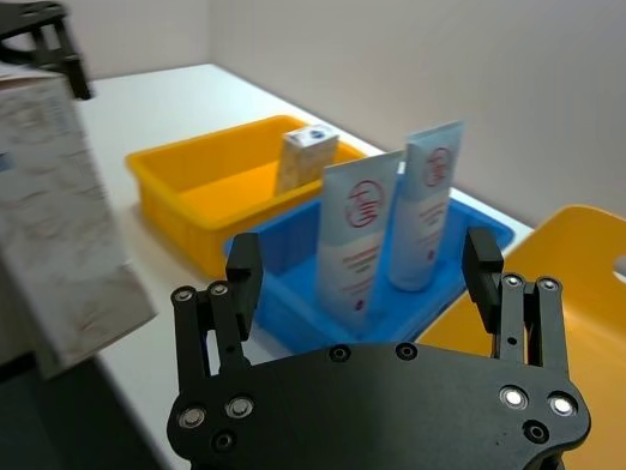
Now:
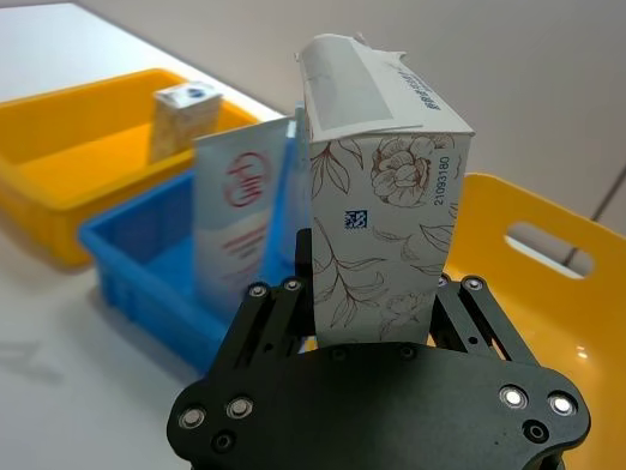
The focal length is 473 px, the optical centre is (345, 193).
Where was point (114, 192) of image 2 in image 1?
[252, 216]
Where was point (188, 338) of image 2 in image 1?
[310, 341]
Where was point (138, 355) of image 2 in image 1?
[267, 355]
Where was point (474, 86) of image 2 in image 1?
[577, 123]
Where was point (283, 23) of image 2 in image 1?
[393, 72]
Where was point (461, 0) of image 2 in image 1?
[561, 43]
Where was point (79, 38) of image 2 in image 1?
[218, 92]
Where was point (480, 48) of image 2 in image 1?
[582, 87]
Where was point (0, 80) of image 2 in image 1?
[160, 128]
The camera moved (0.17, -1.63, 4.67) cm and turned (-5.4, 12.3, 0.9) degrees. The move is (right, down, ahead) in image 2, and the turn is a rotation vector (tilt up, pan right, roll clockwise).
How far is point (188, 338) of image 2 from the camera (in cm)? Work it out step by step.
Match in image 1: (310, 341)
Lens distortion: small
Corrected for the turn = (310, 341) rotated by (5.4, -12.3, -0.9) degrees = (209, 299)
Disparity in y = 299 − 338 = -39 px
Pixels from centre = 299 − 193 = 106 px
Depth = (focal length × move down − pixels from centre × move ahead) ÷ disparity = (473 × (-1.63) − 106 × 4.67) ÷ (-39) = (-770.99 − 495.02) ÷ (-39) = -1266.01 ÷ (-39) = 32.5 cm
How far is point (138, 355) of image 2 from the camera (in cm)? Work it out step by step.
Match in image 1: (267, 355)
Lens distortion: small
Corrected for the turn = (267, 355) rotated by (5.4, -12.3, -0.9) degrees = (163, 317)
Disparity in y = 317 − 355 = -38 px
Pixels from centre = 317 − 193 = 124 px
Depth = (focal length × move down − pixels from centre × move ahead) ÷ disparity = (473 × (-1.63) − 124 × 4.67) ÷ (-38) = (-770.99 − 579.08) ÷ (-38) = -1350.07 ÷ (-38) = 35.5 cm
